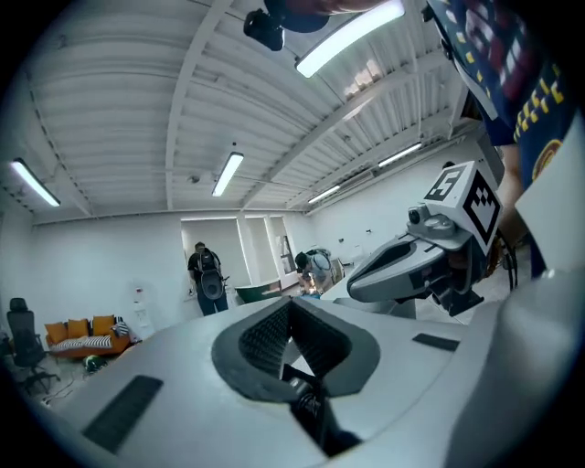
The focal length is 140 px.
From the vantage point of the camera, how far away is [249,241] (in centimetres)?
413.0

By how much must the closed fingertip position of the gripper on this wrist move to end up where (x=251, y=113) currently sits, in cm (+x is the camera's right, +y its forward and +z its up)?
(-51.8, 133.0, 158.5)

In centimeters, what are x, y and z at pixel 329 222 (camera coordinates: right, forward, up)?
(155.6, 548.6, 36.5)

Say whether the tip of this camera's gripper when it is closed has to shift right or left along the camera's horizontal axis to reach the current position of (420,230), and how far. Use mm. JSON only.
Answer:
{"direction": "right", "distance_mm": 149}

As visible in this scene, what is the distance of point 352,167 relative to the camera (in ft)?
11.084

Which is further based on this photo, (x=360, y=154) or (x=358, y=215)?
(x=358, y=215)

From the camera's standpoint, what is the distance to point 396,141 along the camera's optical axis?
2.503m

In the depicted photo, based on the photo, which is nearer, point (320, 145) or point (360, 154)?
point (320, 145)

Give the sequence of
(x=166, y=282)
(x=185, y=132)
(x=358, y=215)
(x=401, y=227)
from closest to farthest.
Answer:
1. (x=185, y=132)
2. (x=166, y=282)
3. (x=401, y=227)
4. (x=358, y=215)

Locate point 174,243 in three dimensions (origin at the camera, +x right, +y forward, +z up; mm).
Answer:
(-2660, 2593, -276)

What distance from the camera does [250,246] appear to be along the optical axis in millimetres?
4094

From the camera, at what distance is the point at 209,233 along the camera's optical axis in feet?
11.056

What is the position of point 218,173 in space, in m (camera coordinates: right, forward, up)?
(-1.422, 2.395, 1.137)

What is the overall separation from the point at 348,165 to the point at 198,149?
3.488m

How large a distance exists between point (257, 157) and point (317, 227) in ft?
13.286

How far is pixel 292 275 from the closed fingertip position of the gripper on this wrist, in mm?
4829

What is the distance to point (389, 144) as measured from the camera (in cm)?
263.2

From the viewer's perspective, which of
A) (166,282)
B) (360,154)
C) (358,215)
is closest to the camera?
(166,282)

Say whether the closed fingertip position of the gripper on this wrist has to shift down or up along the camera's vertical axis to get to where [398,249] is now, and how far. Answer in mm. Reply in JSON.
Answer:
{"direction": "up", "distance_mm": 30}

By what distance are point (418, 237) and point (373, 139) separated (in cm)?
367.2

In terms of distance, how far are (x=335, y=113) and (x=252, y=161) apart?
1650 mm

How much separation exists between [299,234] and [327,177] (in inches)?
93.38

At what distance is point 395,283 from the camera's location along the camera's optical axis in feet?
0.346

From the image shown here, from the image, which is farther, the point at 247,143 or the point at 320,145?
the point at 320,145

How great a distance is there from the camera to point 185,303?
2.193 metres

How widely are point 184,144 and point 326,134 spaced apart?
86.26 inches

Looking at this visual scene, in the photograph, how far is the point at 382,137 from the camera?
99.20 inches
